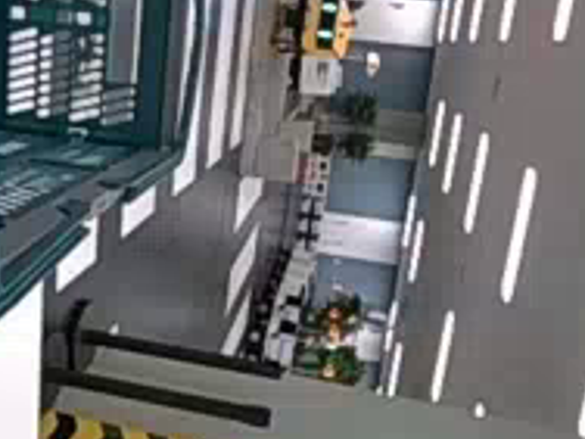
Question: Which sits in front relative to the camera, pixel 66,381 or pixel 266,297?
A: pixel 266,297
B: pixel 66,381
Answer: B: pixel 66,381

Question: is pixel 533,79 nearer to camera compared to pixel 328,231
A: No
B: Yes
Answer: B: Yes

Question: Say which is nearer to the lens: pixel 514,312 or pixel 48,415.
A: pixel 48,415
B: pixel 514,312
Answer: A: pixel 48,415

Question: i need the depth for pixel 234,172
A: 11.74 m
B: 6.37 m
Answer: B: 6.37 m

